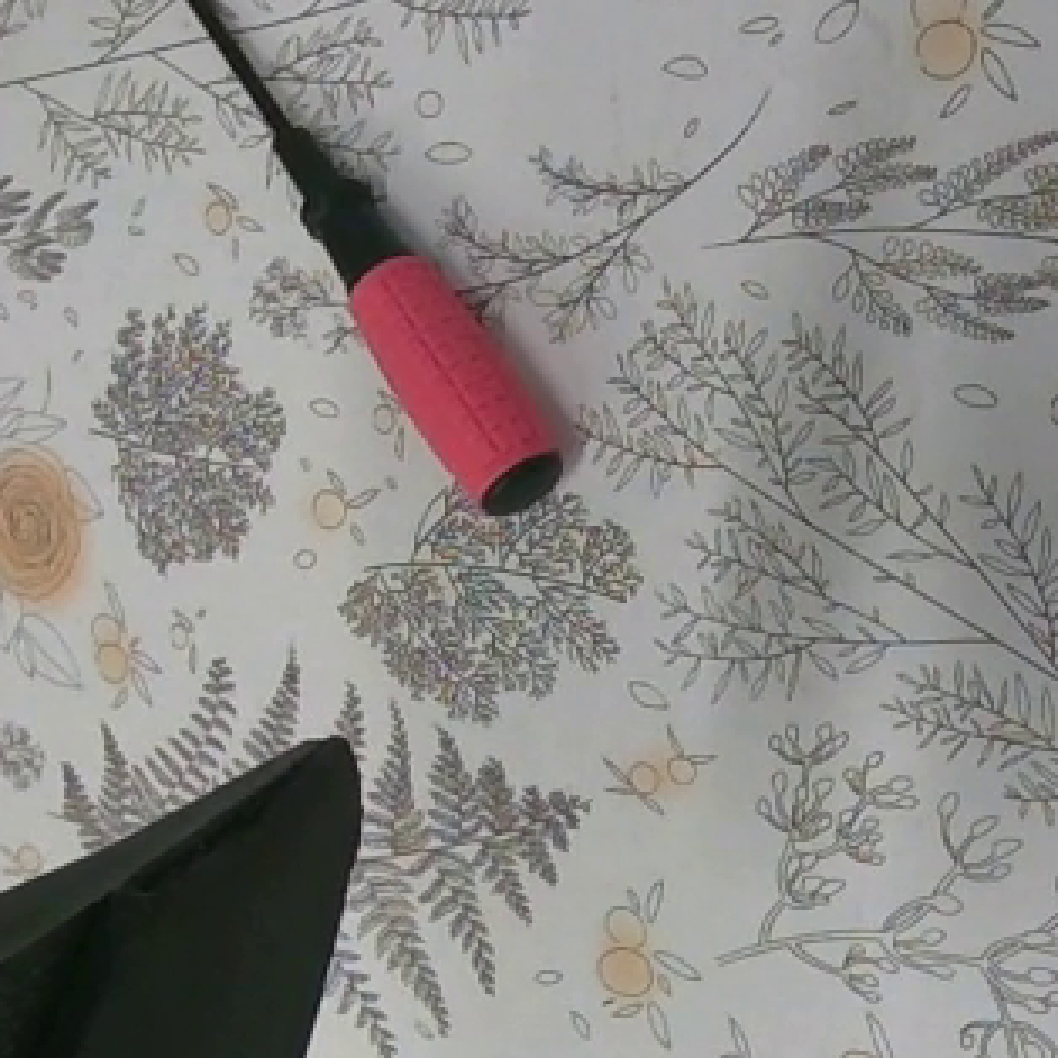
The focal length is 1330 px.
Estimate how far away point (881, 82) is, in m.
0.238
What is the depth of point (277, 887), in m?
0.120
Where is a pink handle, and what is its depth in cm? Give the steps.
Position in the image: (453, 379)
Opposite edges: (381, 268), (527, 498)
Span in the image = √((527 - 381)² + (498 - 268)²) = 272 px
True span ≈ 5.5 cm
Depth = focal length × true span / span in the image = 1330 × 5.5 / 272 = 26.9 cm
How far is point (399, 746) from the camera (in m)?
0.298
